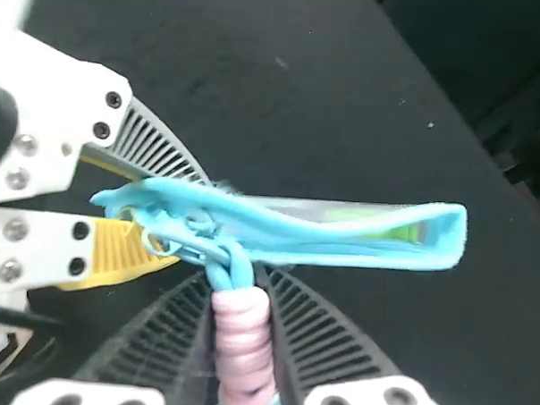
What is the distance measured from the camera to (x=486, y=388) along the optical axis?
1.069 ft

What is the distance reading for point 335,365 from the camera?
8.4 cm

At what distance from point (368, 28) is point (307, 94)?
0.134m

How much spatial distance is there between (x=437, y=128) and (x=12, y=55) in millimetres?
405

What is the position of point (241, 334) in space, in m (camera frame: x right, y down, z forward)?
(-0.007, 0.035, 0.107)

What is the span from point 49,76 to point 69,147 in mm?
21

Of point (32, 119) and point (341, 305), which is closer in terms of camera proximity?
point (32, 119)

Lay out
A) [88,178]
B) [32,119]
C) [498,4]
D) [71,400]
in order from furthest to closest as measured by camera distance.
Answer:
[498,4]
[88,178]
[32,119]
[71,400]

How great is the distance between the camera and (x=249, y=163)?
354mm

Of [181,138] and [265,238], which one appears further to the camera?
[181,138]

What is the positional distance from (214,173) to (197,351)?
256 millimetres

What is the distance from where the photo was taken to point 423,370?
318mm

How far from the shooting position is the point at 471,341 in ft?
1.113

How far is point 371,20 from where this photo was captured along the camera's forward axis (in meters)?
0.469

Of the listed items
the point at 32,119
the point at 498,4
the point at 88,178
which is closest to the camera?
the point at 32,119

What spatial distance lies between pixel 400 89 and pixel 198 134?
22.8cm

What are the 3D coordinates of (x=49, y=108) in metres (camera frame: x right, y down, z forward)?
(-0.063, -0.027, 0.118)

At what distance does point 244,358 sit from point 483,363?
1.013 ft

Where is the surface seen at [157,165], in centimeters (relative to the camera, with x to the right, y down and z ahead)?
(-4.2, -1.4, 15.2)

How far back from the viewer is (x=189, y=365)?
3.50 inches

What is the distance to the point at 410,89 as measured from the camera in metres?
0.440

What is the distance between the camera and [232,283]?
0.115 metres

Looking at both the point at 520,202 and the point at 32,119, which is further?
the point at 520,202
